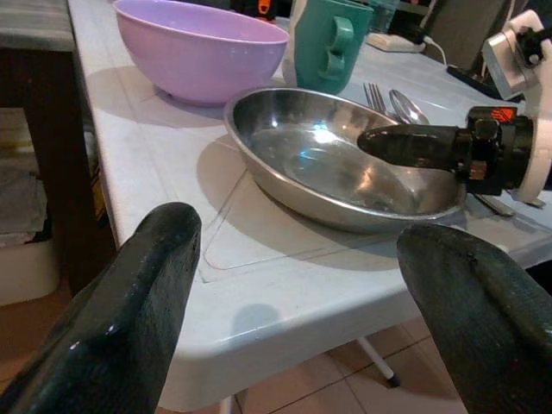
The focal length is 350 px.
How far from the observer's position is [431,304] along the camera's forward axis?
0.281ft

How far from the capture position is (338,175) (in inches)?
10.13

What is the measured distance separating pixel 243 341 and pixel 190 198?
0.092 m

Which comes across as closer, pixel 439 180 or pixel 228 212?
pixel 228 212

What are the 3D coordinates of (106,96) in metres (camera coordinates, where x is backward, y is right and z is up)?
(-0.287, -0.143, 0.091)

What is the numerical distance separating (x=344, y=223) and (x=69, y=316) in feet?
0.502

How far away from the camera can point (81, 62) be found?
0.341m

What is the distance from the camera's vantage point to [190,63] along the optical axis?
0.841 ft

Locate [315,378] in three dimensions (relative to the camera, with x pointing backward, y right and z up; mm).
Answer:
(-877, 90, -432)

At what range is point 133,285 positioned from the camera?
6.2cm

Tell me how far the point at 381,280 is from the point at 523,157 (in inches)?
4.98

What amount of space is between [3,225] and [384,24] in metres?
0.983

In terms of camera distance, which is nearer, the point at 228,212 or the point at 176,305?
the point at 176,305

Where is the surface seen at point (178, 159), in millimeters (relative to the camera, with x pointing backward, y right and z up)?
(-229, -66, 31)

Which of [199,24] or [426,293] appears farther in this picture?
[199,24]

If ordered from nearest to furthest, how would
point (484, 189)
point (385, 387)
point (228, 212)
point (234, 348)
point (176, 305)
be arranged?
point (176, 305) → point (234, 348) → point (228, 212) → point (484, 189) → point (385, 387)

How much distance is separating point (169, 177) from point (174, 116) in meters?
0.087

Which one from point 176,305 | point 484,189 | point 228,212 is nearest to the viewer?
point 176,305

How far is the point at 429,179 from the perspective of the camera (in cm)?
24.9

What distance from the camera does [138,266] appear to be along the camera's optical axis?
66 mm

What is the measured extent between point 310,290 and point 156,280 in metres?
0.104

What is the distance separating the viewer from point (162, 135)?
0.818 feet

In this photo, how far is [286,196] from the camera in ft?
0.642
